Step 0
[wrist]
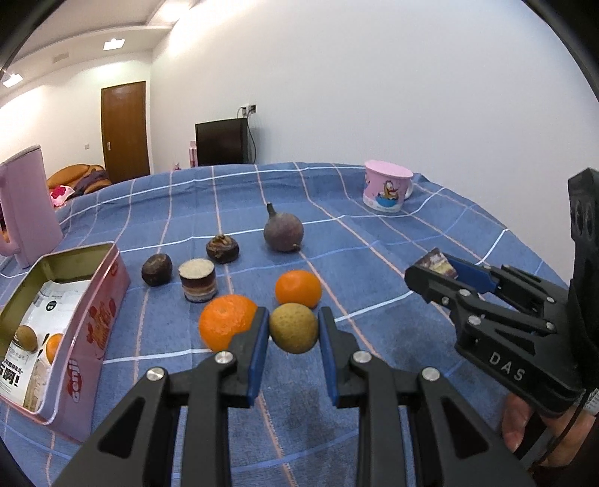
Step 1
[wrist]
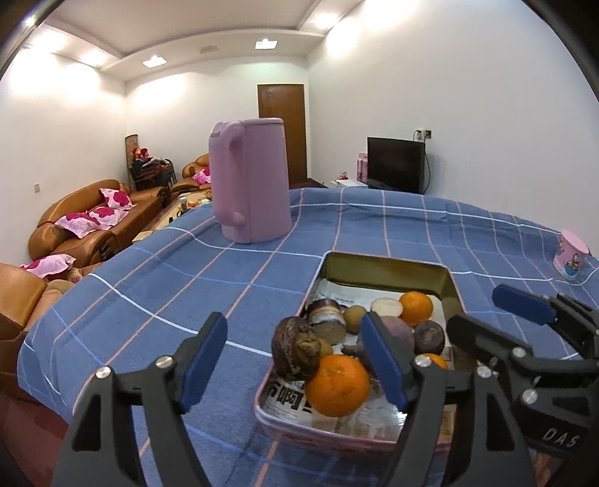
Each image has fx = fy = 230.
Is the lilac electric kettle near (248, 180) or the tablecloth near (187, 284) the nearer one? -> Of the lilac electric kettle near (248, 180) and the tablecloth near (187, 284), nearest the camera position is the tablecloth.
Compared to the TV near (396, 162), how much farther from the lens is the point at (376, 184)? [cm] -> Relative to the TV near (396, 162), the point at (376, 184) is further back by 35.0 cm.
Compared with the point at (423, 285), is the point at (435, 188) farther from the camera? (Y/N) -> Y
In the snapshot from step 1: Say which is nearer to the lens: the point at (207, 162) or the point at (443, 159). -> Of the two, the point at (207, 162) and the point at (443, 159), the one nearest the camera is the point at (443, 159).
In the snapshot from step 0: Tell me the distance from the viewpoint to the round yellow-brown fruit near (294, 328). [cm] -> The distance from the camera to the round yellow-brown fruit near (294, 328) is 10.6 cm.
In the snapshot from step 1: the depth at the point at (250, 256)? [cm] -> The distance from the camera to the point at (250, 256) comes out to 35.2 cm.
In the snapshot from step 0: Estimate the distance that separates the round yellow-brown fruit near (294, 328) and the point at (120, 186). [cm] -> Straight-line distance, the round yellow-brown fruit near (294, 328) to the point at (120, 186): 48.3 cm.
